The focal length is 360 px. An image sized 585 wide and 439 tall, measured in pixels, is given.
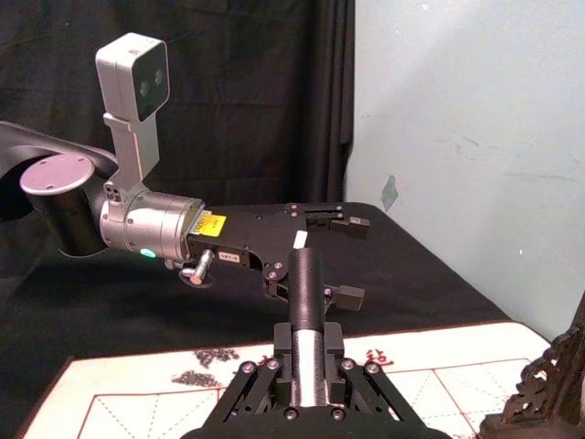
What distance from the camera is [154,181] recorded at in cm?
84.6

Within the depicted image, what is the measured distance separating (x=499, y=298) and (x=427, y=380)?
194 millimetres

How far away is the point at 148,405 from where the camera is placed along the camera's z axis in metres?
0.300

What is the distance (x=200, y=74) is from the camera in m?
0.813

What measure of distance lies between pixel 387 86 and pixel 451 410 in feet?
2.032

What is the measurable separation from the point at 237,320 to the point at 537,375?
0.926 ft

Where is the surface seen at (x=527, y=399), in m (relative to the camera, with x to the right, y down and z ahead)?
(0.172, 0.130, 0.258)

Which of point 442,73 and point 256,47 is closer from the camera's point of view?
point 442,73

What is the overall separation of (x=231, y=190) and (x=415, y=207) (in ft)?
1.543

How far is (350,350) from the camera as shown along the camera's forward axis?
36.8 centimetres

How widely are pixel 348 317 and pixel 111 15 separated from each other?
73.4 cm

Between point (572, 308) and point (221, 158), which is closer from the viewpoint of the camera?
point (572, 308)

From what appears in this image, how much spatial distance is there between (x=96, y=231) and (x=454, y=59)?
523 millimetres

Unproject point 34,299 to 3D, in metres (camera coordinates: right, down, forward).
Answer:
(-0.312, 0.097, 0.434)

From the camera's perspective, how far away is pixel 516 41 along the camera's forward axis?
41.3 cm

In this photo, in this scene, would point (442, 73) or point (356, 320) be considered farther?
point (442, 73)

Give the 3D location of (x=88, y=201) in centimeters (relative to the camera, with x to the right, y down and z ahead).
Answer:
(-17.3, -1.6, 30.7)

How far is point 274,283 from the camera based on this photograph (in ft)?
0.895

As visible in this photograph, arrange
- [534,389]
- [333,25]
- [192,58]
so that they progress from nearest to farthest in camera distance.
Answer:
[534,389] → [192,58] → [333,25]

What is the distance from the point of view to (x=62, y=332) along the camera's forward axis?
0.381 meters

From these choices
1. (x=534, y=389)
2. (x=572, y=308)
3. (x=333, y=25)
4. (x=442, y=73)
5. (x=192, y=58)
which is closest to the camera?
(x=534, y=389)

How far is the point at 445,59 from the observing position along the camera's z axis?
0.545 metres

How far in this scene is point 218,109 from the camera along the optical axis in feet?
2.798
